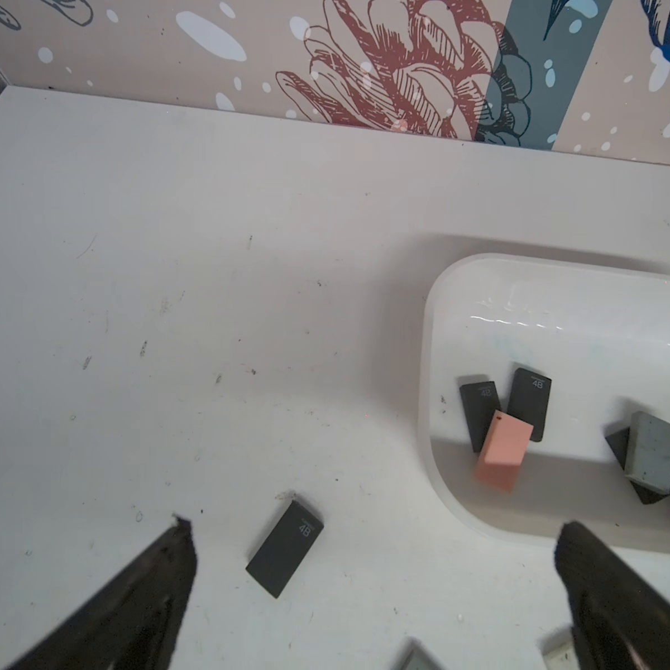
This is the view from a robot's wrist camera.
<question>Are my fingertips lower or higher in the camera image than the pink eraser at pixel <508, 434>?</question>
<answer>In the camera image, the fingertips appear lower than the pink eraser at pixel <508, 434>.</answer>
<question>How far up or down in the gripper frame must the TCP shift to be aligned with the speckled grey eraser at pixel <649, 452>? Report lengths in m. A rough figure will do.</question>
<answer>It's 0.09m down.</answer>
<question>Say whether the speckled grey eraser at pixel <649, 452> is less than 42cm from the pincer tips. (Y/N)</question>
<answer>Y</answer>
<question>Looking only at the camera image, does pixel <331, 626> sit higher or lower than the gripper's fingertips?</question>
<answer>In the camera image, pixel <331, 626> appears lower than the gripper's fingertips.</answer>
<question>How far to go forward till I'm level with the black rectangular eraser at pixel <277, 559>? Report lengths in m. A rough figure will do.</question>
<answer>It's 0.08m.</answer>
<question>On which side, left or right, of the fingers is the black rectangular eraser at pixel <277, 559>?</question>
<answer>Confirmed: left.</answer>
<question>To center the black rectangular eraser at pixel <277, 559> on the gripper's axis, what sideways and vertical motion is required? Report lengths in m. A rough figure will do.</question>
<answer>Move 0.06m left and 0.13m down.</answer>
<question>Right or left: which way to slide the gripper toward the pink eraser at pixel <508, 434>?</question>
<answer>That's right.</answer>
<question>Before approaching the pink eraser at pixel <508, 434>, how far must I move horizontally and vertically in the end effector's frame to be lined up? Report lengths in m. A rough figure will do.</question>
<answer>Move 0.09m right and 0.08m down.</answer>
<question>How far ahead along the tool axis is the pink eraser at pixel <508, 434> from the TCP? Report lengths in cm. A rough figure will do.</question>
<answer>Approx. 13cm.</answer>
